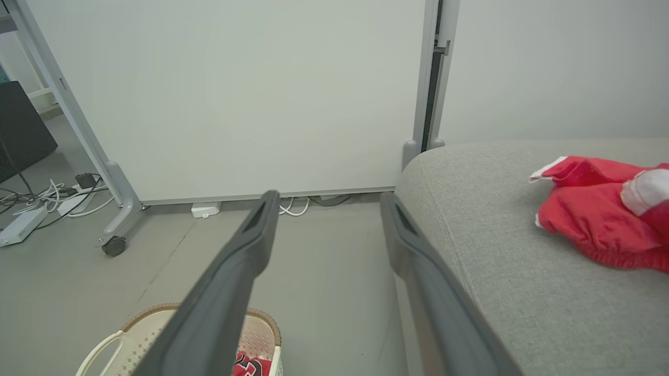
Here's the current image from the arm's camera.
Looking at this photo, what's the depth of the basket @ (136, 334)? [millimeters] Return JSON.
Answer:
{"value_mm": 436}
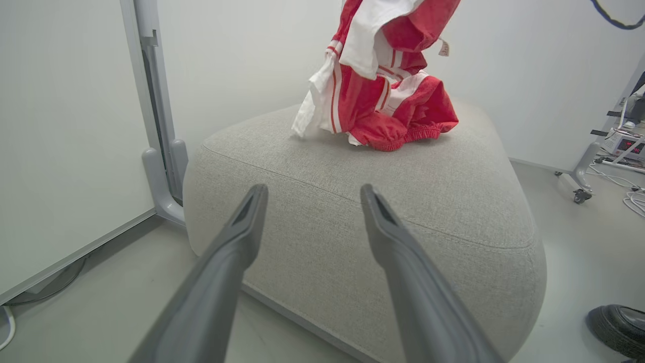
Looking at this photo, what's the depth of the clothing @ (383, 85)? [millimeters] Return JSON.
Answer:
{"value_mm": 349}
